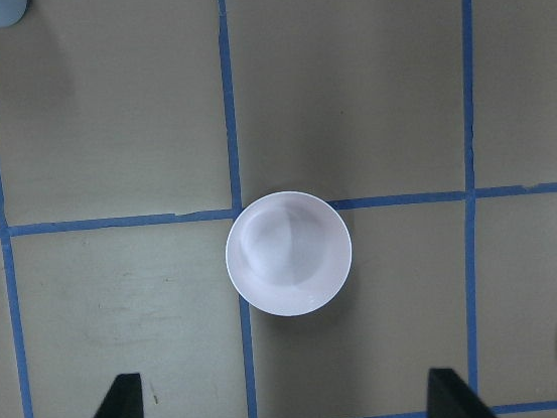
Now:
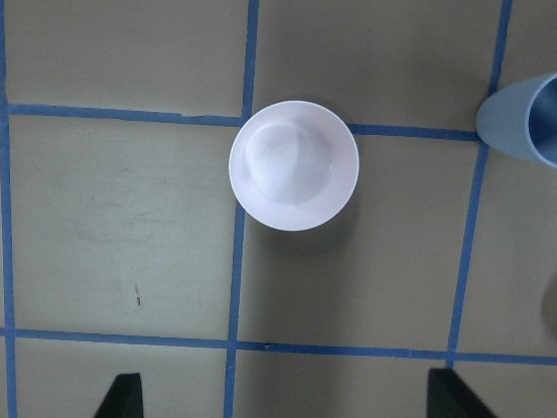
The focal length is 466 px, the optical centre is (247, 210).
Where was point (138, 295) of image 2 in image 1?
[154, 393]
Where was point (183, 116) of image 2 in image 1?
[176, 215]
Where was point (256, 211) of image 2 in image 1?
[258, 299]
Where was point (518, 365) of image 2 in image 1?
[543, 411]
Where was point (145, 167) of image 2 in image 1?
[146, 269]
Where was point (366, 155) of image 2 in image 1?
[357, 228]
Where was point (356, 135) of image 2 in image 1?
[344, 211]
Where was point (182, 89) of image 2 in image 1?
[172, 190]
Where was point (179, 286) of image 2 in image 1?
[194, 379]
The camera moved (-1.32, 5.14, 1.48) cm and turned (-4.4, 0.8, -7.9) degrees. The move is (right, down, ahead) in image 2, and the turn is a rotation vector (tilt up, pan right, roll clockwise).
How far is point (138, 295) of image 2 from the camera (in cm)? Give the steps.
Same point in image 1: (154, 393)
Lens distortion: small
Without the rotation = (154, 393) rotated by (4.4, -0.8, 7.9) degrees = (128, 339)
Parallax in y = 339 − 295 = 44 px
Pixels from centre = 339 − 210 = 129 px
Depth = (focal length × move down − pixels from centre × move ahead) / parallax = (466 × 5.14 − 129 × 1.48) / 44 = (2395.24 − 190.92) / 44 = 2204.32 / 44 = 50.1 cm
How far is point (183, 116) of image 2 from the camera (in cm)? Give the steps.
Same point in image 1: (176, 215)
Lens distortion: small
Without the rotation = (176, 215) rotated by (4.4, -0.8, 7.9) degrees = (172, 169)
Parallax in y = 169 − 116 = 53 px
Pixels from centre = 169 − 210 = -41 px
Depth = (focal length × move down − pixels from centre × move ahead) / parallax = (466 × 5.14 − (-41) × 1.48) / 53 = (2395.24 − (-60.68)) / 53 = 2455.92 / 53 = 46.3 cm
